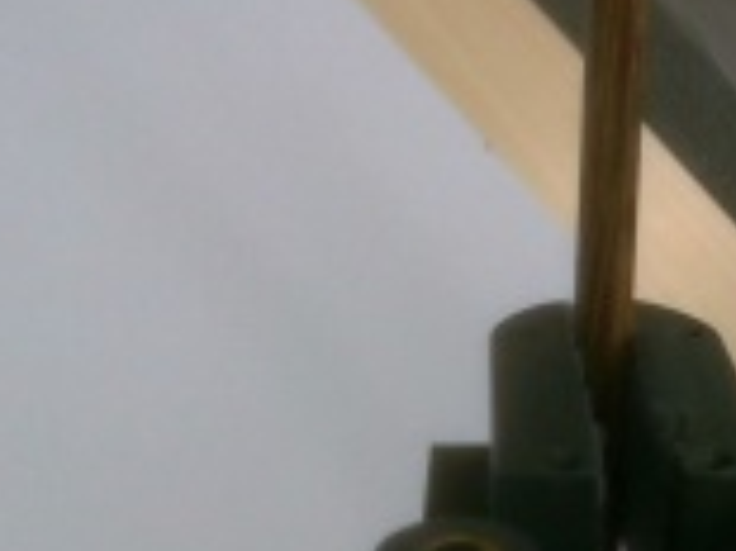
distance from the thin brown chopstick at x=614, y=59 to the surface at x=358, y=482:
20.5 centimeters
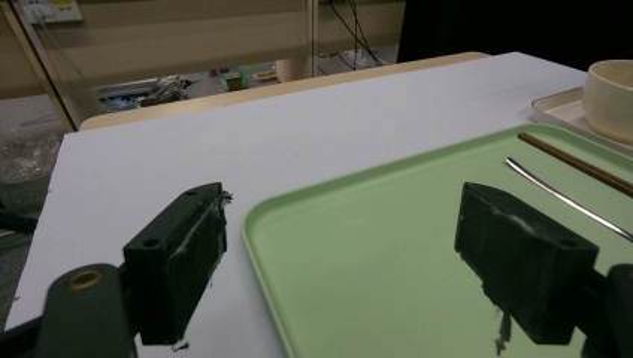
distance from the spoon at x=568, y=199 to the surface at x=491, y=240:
27.5 centimeters
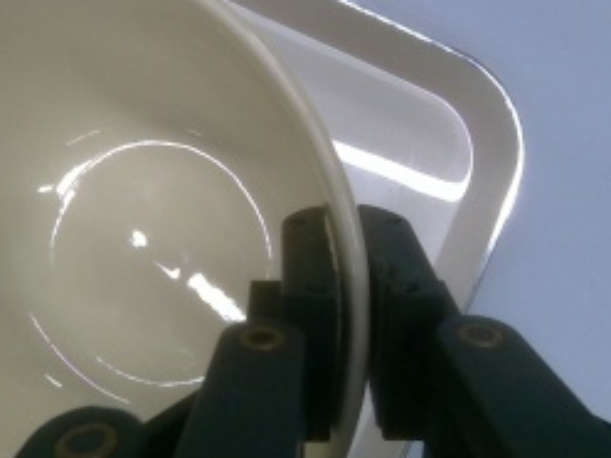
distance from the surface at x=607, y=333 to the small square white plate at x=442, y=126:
8.7 centimeters
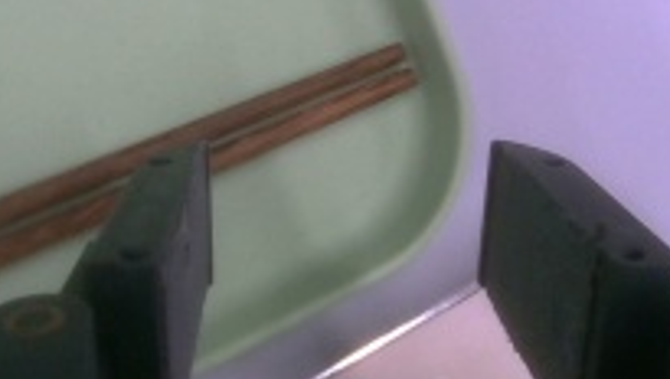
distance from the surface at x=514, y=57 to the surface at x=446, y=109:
3.0 centimeters
